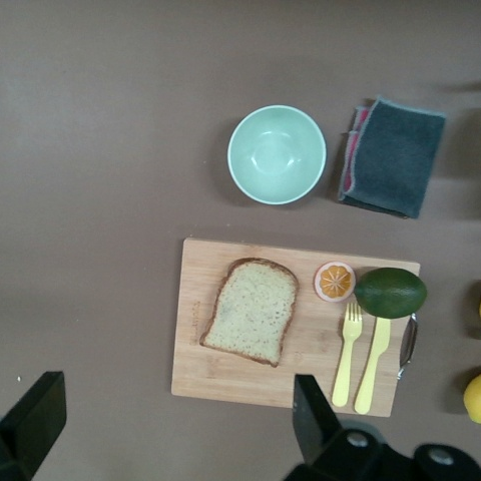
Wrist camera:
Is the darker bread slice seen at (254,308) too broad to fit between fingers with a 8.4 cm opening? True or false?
true
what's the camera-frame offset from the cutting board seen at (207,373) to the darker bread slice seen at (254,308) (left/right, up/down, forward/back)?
right 6.3 cm / up 10.5 cm / back 4.8 cm
